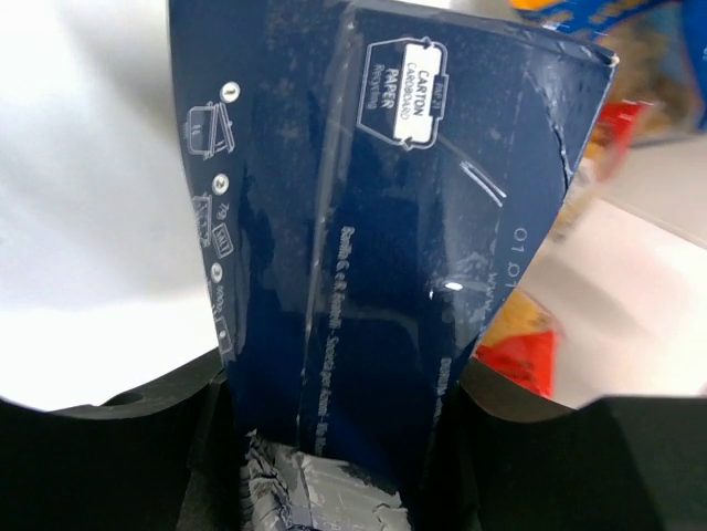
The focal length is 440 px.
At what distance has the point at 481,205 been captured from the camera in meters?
0.071

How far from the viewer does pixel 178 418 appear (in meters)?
0.063

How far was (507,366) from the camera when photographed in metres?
0.328

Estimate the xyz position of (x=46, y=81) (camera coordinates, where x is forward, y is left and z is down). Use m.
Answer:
(0.156, 0.115, -0.066)

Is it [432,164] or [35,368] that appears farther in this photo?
[35,368]

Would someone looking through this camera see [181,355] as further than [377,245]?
Yes

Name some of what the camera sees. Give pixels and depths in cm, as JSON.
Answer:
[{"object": "dark blue carton", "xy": [421, 256], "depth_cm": 7.3}]

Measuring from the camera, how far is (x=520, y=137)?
6.8 cm

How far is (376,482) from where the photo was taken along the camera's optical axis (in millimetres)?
85

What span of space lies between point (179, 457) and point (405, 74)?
0.216 ft

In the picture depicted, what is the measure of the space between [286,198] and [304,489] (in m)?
0.055

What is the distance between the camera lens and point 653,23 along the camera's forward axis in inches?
11.66

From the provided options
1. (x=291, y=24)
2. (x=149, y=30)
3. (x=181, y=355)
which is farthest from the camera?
(x=181, y=355)

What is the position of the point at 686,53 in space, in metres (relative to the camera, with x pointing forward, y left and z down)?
(0.294, -0.221, -0.143)

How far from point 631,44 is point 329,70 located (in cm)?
34.8

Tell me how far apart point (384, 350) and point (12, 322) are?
204mm

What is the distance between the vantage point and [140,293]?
0.248 metres

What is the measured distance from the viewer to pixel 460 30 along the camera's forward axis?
0.211ft
